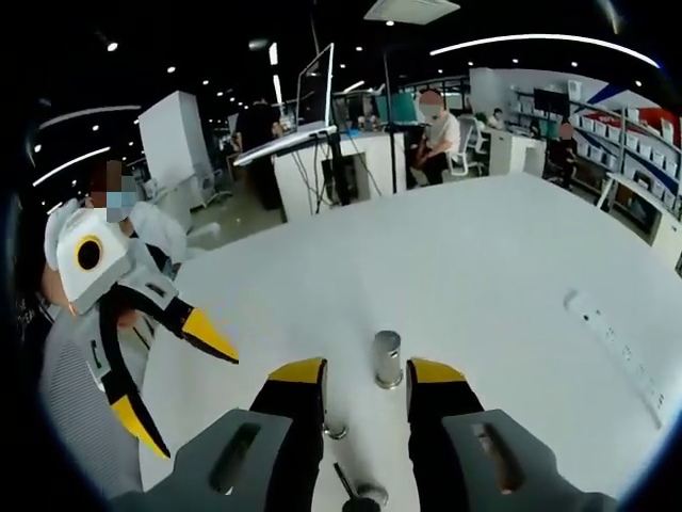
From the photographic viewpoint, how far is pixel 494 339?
0.193 metres

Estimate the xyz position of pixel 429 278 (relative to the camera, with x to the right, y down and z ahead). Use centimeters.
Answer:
(9.8, 2.3, 28.3)

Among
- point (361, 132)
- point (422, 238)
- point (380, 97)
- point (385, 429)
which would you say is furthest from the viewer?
point (361, 132)

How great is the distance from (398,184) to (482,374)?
2.090m

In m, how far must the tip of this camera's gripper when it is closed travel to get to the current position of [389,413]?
0.076

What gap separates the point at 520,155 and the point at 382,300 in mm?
3546

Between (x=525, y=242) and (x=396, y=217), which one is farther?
(x=396, y=217)

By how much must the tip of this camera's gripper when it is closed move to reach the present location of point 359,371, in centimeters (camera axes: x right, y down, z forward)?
(0.1, 4.1, 6.8)

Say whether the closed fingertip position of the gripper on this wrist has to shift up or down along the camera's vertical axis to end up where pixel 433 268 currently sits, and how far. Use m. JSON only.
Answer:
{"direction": "up", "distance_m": 0.052}

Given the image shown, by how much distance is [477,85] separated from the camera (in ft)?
10.362

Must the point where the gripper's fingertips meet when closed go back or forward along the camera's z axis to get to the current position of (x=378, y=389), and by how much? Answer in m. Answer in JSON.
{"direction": "forward", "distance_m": 0.051}

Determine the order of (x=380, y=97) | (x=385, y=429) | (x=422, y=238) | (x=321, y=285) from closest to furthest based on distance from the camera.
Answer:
(x=385, y=429) → (x=321, y=285) → (x=422, y=238) → (x=380, y=97)

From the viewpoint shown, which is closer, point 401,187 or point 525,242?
point 525,242

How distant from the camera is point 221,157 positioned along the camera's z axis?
3565 millimetres

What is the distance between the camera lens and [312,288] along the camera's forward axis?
0.297 metres

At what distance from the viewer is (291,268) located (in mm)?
340

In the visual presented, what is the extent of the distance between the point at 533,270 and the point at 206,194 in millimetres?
4238

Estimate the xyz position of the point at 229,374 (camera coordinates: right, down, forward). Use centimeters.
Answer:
(-13.5, 12.3, 19.6)

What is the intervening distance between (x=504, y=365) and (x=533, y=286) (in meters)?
0.138

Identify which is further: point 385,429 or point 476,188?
point 476,188

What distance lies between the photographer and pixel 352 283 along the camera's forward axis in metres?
0.297

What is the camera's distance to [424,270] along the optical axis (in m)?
0.298

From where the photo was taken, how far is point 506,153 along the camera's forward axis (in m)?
2.387

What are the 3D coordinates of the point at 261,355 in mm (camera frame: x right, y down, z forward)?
(-101, 102, 217)

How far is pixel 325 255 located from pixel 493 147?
3477 mm

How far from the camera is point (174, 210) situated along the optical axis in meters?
2.407

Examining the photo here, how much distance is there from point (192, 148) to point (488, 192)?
4072mm
